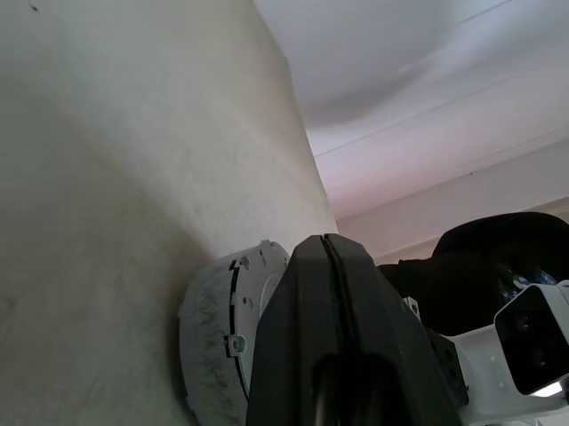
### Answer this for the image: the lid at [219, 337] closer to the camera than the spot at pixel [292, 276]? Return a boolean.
false

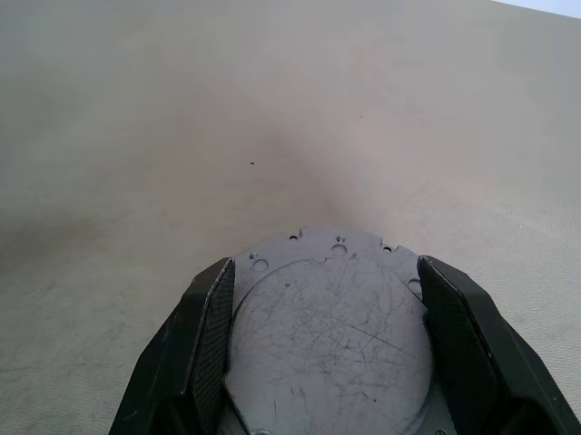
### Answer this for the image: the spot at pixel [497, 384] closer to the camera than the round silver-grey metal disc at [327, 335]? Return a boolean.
true

